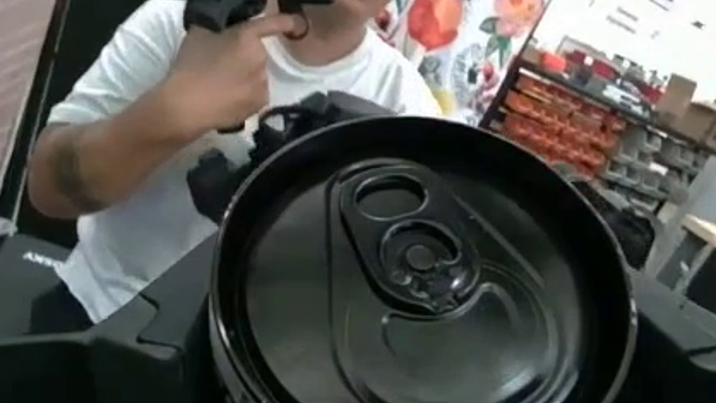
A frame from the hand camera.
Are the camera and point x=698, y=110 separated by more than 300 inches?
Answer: Nope
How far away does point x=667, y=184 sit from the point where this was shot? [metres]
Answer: 3.372 metres
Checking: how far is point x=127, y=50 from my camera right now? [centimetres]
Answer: 56.7 centimetres
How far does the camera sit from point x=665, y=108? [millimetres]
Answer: 3297 millimetres
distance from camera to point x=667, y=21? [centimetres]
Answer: 317.8 centimetres
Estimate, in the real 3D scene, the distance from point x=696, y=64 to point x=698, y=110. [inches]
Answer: 10.8 inches
